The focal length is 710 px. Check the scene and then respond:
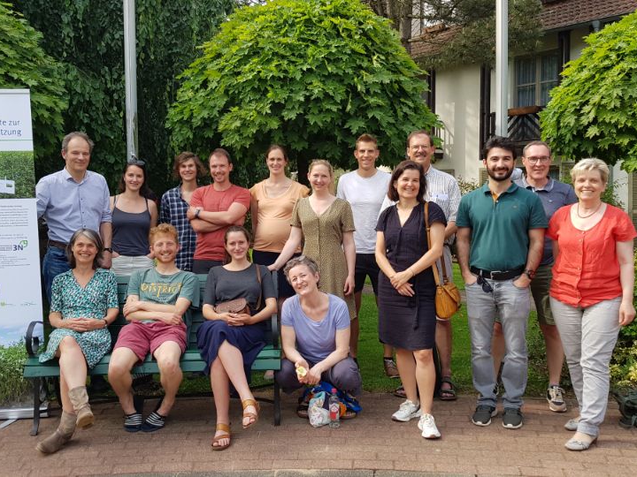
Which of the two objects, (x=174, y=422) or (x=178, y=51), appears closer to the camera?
(x=174, y=422)

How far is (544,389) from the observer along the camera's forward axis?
5822 mm

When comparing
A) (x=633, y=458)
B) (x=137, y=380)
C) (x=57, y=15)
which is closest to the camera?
(x=633, y=458)

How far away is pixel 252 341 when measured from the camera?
16.7 feet

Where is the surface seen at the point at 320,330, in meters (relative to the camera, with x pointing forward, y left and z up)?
(5.10, -0.02, -0.67)

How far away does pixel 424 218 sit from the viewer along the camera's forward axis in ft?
16.3

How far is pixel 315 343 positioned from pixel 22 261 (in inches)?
91.2

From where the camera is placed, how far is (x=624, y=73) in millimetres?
6183

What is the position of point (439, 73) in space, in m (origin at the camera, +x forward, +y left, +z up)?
(21.13, -3.61, 4.93)

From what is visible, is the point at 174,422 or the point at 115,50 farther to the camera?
the point at 115,50

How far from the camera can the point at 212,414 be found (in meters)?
5.31

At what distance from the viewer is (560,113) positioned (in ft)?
21.9

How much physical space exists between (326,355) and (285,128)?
2541 mm

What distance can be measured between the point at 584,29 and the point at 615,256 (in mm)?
13604

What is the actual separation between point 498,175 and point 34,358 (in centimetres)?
349

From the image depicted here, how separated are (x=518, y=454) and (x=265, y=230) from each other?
8.75ft

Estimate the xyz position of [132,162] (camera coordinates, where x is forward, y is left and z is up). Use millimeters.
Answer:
(6048, 1598, 656)

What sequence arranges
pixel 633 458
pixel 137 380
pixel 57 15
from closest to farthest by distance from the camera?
pixel 633 458 < pixel 137 380 < pixel 57 15

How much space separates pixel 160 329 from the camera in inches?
200

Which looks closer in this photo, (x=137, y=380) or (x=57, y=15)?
(x=137, y=380)

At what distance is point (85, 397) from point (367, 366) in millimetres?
2938

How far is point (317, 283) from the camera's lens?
17.3 feet

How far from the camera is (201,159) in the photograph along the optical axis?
763 centimetres
